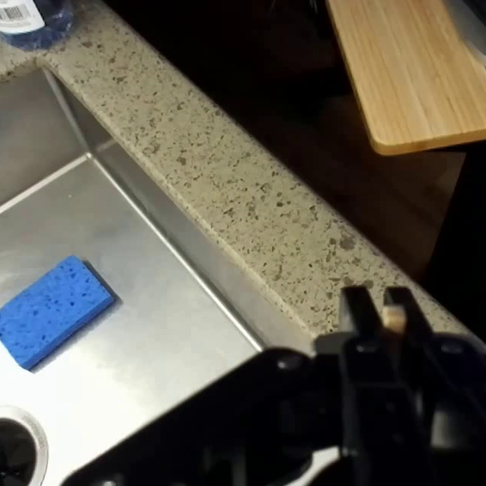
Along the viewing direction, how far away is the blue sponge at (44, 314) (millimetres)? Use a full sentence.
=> From the lens, the blue sponge at (44, 314) is about 571 millimetres away.
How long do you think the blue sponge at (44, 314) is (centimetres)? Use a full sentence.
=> The true length of the blue sponge at (44, 314), not its pixel size, is 11 centimetres.
